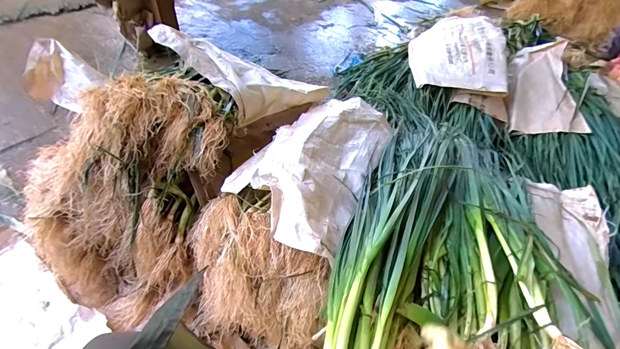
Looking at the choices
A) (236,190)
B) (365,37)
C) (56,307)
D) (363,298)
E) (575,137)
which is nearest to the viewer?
(363,298)

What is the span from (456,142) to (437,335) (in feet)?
1.997

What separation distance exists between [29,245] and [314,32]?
174.5 centimetres

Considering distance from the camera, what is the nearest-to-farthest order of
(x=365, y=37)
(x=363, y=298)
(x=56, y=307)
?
(x=363, y=298) → (x=56, y=307) → (x=365, y=37)

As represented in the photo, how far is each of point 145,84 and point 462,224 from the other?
688 millimetres

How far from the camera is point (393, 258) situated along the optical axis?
49.0 centimetres

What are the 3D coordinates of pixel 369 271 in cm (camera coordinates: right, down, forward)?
(8.7, 14.2, 45.8)

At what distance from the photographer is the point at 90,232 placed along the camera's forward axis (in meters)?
0.644

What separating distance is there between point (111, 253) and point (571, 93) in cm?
151.1

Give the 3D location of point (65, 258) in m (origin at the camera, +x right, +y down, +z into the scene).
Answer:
(-0.516, 0.177, 0.659)

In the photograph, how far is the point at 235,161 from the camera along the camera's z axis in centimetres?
78.5

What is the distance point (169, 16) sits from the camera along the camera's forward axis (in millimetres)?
1543

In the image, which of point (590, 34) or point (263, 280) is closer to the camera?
point (263, 280)

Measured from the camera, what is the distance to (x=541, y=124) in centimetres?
108.2

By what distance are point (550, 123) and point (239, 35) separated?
158.6 centimetres

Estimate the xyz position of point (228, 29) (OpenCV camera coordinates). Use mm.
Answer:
(-484, -860, 1855)

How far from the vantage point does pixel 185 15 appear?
191.0cm

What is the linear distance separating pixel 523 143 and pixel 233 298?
1070mm

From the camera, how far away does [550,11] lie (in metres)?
2.181

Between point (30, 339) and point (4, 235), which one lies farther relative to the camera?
point (4, 235)

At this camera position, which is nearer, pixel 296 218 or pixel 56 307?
pixel 296 218

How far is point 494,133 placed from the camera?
107.4 centimetres

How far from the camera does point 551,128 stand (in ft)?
3.489
